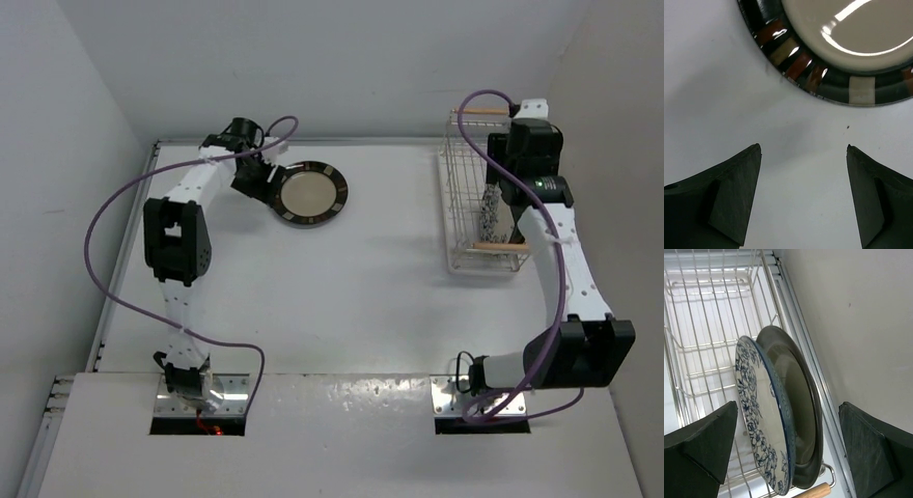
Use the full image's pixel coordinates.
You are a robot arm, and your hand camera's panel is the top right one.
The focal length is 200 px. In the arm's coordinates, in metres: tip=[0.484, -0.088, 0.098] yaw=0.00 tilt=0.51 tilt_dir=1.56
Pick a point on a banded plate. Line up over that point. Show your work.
Banded plate: at (868, 31)
Spot straight below the gripper: (805, 116)
Gap right in the picture ≈ 0.058 m
Gap up in the picture ≈ 0.083 m
Picture right, in the arm's axes = (cos(yaw), sin(yaw)) = (cos(0.00), sin(0.00)) = (1.000, 0.000)
Picture up, in the arm's axes = (-sin(yaw), cos(yaw)) = (0.000, 1.000)
Move = gap right × picture right + gap up × picture up = 0.058 × (1.000, 0.000) + 0.083 × (0.000, 1.000) = (0.058, 0.083) m
Goal = tip + move = (0.484, -0.088) + (0.058, 0.083) = (0.542, -0.005) m
Distance to move = √(0.058² + 0.083²) = 0.101 m
Lined up before moving (within 0.02 m)? 0.101 ≥ 0.02, so no
